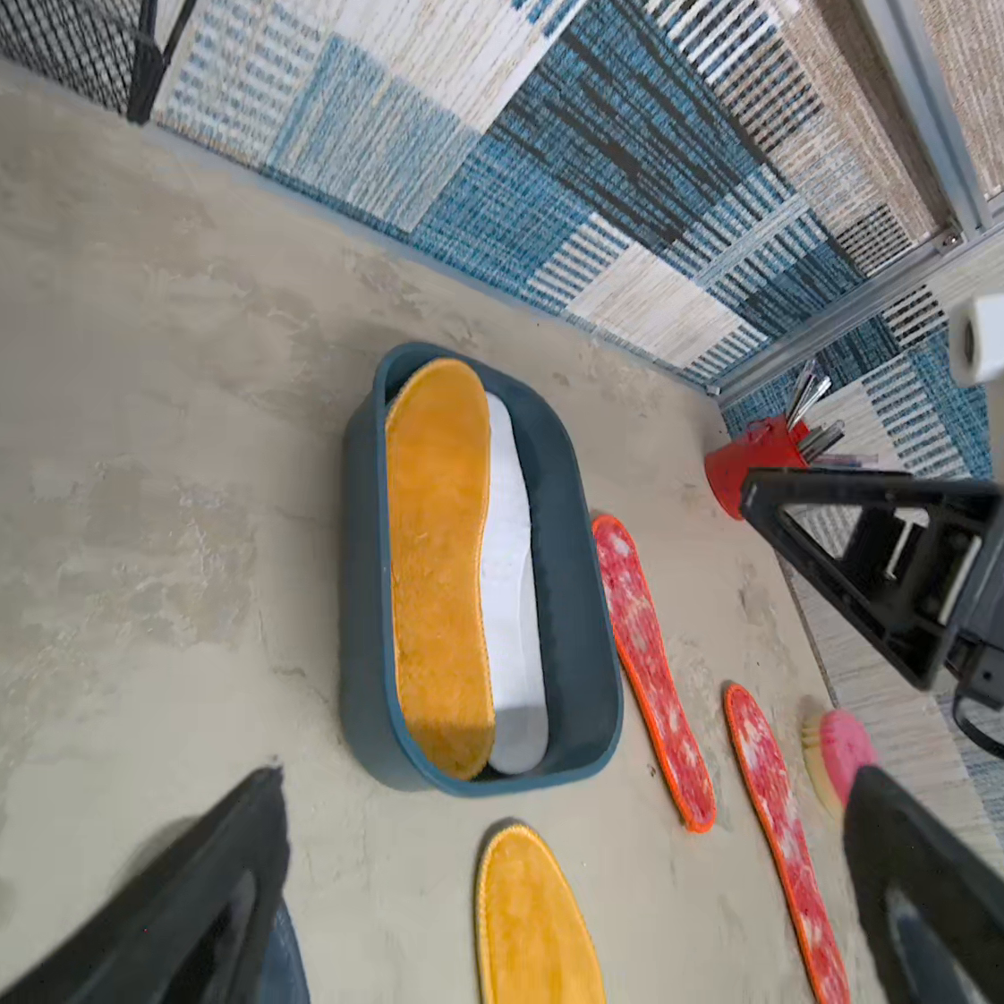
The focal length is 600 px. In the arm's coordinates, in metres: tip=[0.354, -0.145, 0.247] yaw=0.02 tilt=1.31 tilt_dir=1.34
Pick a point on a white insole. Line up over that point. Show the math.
White insole: at (506, 543)
Where the gripper would land: (129, 929)
Error right in the picture ≈ 0.136 m
Error up in the picture ≈ 0.211 m
Picture right, in the arm's axes = (cos(yaw), sin(yaw)) = (cos(0.02), sin(0.02)) = (1.000, 0.020)
Picture up, in the arm's axes = (-sin(yaw), cos(yaw)) = (-0.020, 1.000)
Move = error right * picture right + error up * picture up = 0.136 * (1.000, 0.020) + 0.211 * (-0.020, 1.000) = (0.132, 0.214) m
Goal = tip + move = (0.354, -0.145) + (0.132, 0.214) = (0.486, 0.069) m
Length of the move = sqrt(0.132^2 + 0.214^2) = 0.251 m
Lined up to begin with (within 0.02 m)? 0.251 >= 0.02, so no
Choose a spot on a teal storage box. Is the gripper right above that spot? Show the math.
Teal storage box: at (577, 651)
Where the gripper would land: (129, 929)
Error right in the picture ≈ 0.185 m
Error up in the picture ≈ 0.145 m
Picture right, in the arm's axes = (cos(yaw), sin(yaw)) = (cos(0.02), sin(0.02)) = (1.000, 0.020)
Picture up, in the arm's axes = (-sin(yaw), cos(yaw)) = (-0.020, 1.000)
Move = error right * picture right + error up * picture up = 0.185 * (1.000, 0.020) + 0.145 * (-0.020, 1.000) = (0.182, 0.149) m
Goal = tip + move = (0.354, -0.145) + (0.182, 0.149) = (0.536, 0.004) m
Length of the move = sqrt(0.182^2 + 0.149^2) = 0.235 m
Lined up (within 0.02 m)? 0.235 >= 0.02, so no
